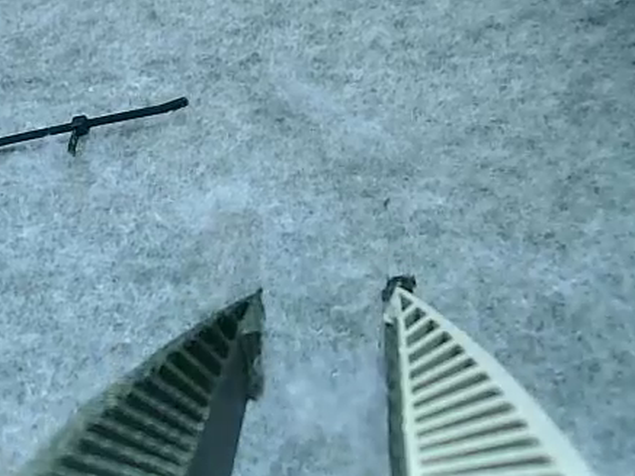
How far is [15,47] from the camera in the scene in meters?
0.212

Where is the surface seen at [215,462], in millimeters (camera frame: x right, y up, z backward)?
(-16, -36, -107)

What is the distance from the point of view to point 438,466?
9.0 cm

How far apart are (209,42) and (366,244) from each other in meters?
0.083

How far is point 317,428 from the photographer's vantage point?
156 millimetres

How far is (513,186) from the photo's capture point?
0.553 feet

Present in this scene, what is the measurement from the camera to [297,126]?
0.184 m

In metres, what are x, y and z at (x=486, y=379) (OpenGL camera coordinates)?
(0.026, -0.022, -0.105)

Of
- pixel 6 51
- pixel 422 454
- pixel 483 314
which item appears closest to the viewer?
pixel 422 454

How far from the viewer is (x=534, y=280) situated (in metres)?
0.160

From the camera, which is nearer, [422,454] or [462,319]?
[422,454]

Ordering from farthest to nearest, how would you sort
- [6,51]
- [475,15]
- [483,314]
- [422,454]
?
[6,51] > [475,15] > [483,314] > [422,454]

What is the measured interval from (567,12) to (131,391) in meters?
0.153

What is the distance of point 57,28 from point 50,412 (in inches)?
4.88

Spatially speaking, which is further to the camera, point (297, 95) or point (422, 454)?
point (297, 95)

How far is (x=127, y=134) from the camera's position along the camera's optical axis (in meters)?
0.193

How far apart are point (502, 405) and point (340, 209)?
0.275 ft

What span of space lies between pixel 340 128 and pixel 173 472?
0.373 ft

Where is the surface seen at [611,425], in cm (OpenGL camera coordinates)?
(6.3, -4.0, -14.8)

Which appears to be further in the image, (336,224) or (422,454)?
(336,224)

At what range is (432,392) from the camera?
0.104m

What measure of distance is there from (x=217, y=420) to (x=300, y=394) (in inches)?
2.10

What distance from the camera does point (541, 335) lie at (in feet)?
0.511
